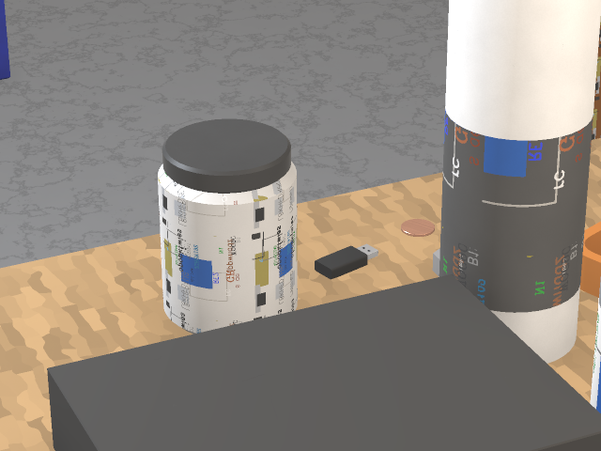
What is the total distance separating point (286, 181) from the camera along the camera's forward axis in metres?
1.141

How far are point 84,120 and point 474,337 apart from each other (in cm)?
239.4

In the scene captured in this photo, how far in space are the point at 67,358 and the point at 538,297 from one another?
0.964 ft

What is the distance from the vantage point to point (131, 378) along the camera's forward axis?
103.0 centimetres

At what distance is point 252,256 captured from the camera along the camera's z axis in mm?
1139

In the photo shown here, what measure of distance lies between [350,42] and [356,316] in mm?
2667

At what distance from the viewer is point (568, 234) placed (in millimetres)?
1110

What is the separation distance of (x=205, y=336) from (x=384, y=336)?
0.340ft

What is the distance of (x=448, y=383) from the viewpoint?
102.3 centimetres

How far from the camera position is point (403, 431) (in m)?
0.982

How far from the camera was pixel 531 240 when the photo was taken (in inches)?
43.25

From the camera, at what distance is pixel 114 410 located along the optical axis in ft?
3.286

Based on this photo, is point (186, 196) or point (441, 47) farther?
point (441, 47)

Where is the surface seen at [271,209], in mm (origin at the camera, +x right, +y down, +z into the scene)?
(-18, -10, 1132)

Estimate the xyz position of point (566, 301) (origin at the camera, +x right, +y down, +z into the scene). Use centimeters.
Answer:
(16.3, 4.6, 113.4)

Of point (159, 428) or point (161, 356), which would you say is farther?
point (161, 356)

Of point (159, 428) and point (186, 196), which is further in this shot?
point (186, 196)

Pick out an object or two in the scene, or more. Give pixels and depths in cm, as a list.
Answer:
- plug [345, 260]: 124.5 cm
